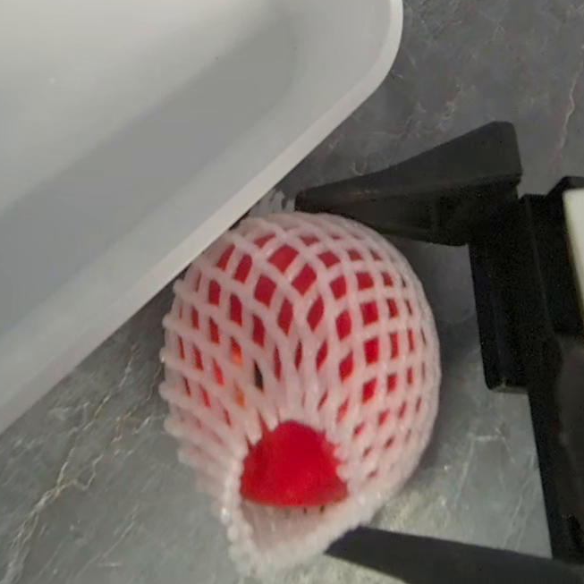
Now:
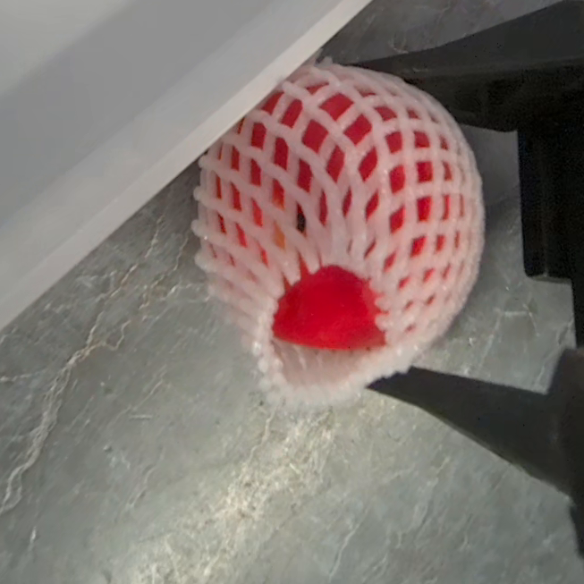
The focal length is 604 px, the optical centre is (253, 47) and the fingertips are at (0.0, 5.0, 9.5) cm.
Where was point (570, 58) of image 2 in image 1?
[500, 175]
